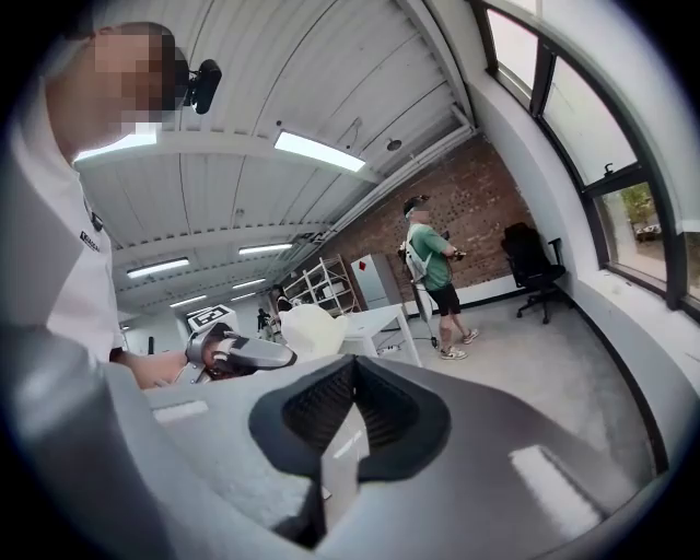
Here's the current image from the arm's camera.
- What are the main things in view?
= There are people, a black office chair, a white table, shelves, ceiling lights, windows and a dark gripper in view.
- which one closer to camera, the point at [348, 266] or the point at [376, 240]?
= point at [376, 240]
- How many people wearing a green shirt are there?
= There is one person wearing a green shirt.
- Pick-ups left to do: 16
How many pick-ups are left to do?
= There are 16 pick-ups left to do.
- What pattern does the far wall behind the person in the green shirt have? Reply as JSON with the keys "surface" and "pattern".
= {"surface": "far wall", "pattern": "brick"}
